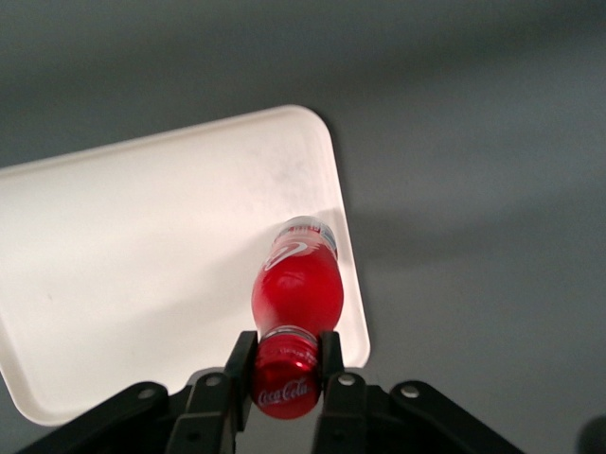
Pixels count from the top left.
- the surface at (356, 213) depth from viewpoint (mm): 341
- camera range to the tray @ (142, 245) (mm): 347
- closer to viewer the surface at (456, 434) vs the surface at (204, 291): surface at (456, 434)
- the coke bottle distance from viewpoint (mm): 176
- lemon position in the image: can't see any lemon
